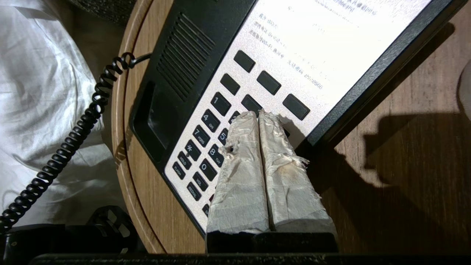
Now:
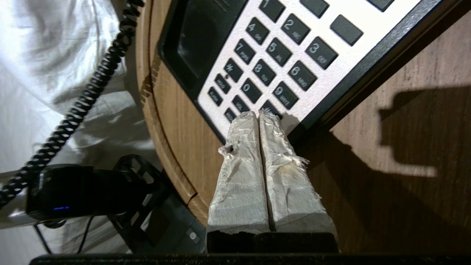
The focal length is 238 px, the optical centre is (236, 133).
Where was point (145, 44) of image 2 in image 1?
[120, 111]
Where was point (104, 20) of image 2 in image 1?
[83, 83]
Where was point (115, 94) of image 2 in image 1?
[92, 147]
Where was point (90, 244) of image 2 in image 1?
out of view
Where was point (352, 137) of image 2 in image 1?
hidden
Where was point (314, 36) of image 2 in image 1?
hidden
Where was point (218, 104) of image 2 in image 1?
[181, 178]
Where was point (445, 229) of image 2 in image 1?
out of view
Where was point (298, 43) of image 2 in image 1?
hidden
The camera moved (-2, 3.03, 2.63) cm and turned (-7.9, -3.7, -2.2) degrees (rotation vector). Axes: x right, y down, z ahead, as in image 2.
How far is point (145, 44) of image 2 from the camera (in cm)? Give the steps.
Match in image 1: (120, 111)
Lens distortion: small
With the camera's turn undone = (120, 111) rotated by (7.9, 3.7, 2.2) degrees = (138, 74)
Disparity in y = 74 - 44 = 30 px
Pixels from centre = 74 - 133 = -59 px
Depth = (focal length × move down - pixels from centre × move ahead) / disparity = (238 × 3.03 - (-59) × 2.63) / 30 = (721.14 - (-155.17)) / 30 = 876.31 / 30 = 29.2 cm
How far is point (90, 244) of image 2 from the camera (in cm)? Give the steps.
Match in image 1: out of view, so can't triangulate
Depth by eye ≈ 68.5 cm
